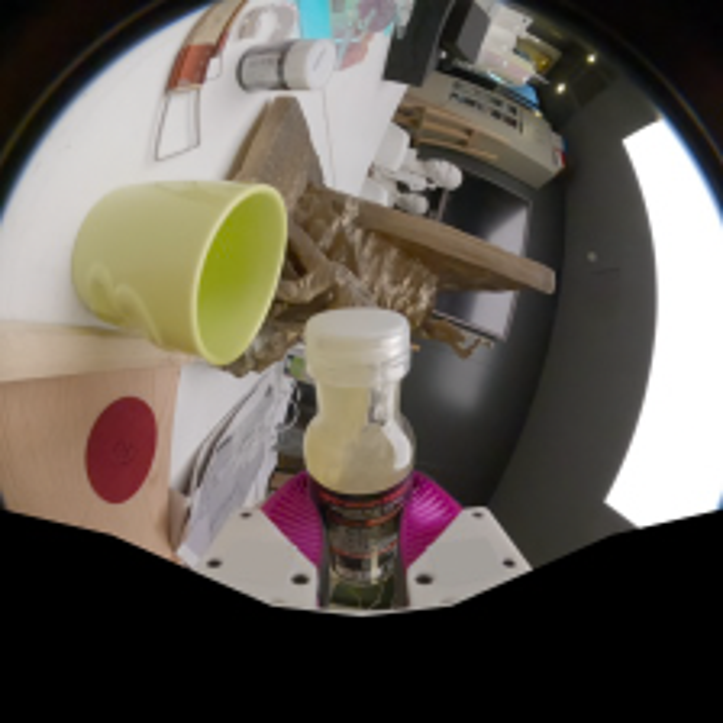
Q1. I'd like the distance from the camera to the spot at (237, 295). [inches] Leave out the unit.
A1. 5.3

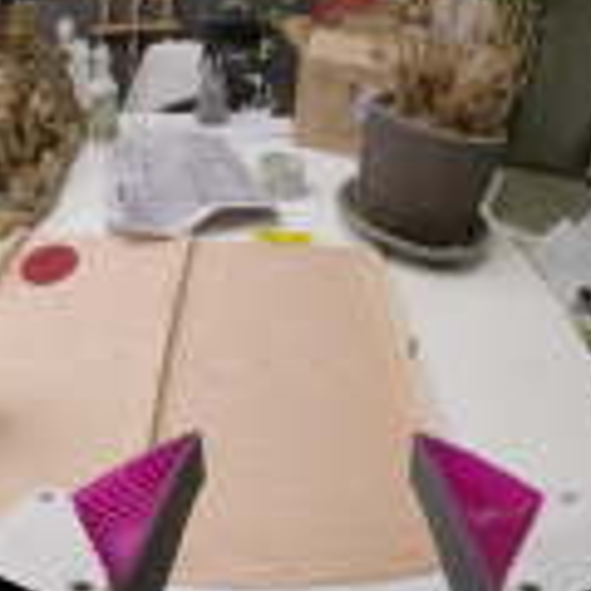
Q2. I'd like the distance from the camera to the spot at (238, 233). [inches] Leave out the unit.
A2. 25.3

